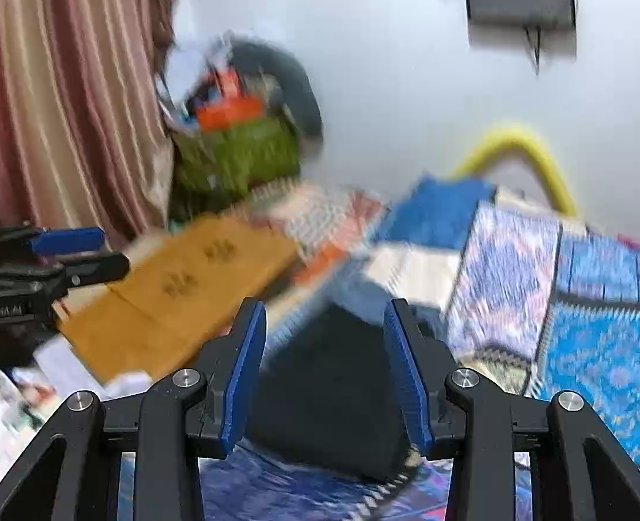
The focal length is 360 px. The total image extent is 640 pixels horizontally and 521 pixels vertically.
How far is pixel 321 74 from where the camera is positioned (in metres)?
1.491

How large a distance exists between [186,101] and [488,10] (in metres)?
1.380

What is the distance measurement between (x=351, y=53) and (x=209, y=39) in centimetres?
89.5

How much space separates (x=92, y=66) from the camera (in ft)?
3.958

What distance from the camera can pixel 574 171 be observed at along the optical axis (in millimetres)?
1121

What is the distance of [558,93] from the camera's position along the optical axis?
1000 mm

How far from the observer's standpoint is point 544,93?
1032mm

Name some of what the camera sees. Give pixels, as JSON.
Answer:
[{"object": "striped curtain", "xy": [10, 66]}]

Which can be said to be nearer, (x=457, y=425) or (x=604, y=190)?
(x=457, y=425)

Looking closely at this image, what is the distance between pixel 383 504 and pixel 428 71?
141.2 centimetres

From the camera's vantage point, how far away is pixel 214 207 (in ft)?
5.924

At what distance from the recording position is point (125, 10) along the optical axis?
123.7 centimetres

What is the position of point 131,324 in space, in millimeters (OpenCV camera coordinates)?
(-377, 136, 651)

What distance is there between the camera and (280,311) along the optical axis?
654 mm

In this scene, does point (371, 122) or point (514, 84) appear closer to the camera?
point (514, 84)

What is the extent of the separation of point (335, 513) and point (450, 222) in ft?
1.763

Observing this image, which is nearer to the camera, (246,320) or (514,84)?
(246,320)

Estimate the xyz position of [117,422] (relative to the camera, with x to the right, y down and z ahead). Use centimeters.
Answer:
(-4.7, 3.9, 6.9)
